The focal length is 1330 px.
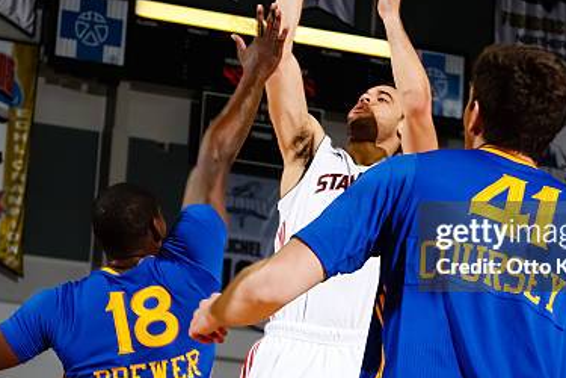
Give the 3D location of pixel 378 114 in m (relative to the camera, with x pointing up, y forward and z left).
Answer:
(0.33, 5.91, -0.42)

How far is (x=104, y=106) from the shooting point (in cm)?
1519

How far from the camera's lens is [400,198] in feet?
10.1

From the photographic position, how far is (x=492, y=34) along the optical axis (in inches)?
659

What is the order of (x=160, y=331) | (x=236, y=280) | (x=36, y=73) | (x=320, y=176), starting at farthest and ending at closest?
(x=36, y=73)
(x=320, y=176)
(x=160, y=331)
(x=236, y=280)

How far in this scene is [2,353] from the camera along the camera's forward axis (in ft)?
14.0

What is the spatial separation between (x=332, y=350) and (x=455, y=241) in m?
2.60

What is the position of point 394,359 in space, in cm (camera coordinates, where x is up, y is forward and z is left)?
(-39, 303, -25)

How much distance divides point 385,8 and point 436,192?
2241mm

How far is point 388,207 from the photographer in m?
3.07

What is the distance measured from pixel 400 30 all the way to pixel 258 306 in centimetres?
243

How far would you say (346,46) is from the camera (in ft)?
50.8

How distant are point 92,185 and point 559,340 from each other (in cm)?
1225

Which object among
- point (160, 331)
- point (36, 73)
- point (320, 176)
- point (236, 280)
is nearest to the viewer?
point (236, 280)

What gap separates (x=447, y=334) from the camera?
3010 millimetres

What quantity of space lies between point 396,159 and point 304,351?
2.59 metres

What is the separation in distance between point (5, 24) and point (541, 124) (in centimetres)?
1241

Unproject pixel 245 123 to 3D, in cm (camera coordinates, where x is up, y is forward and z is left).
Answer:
(20, 407, 12)

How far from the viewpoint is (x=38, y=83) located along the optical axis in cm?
1485

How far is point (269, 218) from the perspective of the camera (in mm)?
15163

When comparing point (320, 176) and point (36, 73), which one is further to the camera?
point (36, 73)

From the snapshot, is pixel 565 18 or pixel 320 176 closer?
pixel 320 176

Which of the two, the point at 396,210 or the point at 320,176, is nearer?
the point at 396,210
